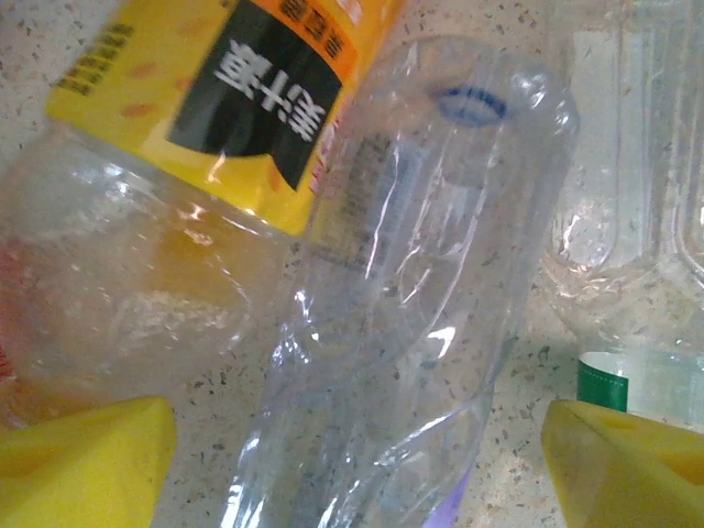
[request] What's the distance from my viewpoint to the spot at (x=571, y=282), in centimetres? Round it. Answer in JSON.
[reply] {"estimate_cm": 14}
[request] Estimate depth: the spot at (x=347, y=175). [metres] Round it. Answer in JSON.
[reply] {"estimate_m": 0.14}
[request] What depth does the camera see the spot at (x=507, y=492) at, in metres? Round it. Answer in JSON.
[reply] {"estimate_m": 0.14}
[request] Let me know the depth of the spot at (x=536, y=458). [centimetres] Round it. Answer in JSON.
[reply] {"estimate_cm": 14}
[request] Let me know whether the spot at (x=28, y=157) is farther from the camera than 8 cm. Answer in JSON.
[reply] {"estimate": true}
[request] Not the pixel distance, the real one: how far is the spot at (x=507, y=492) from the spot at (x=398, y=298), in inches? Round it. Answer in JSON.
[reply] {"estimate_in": 3}
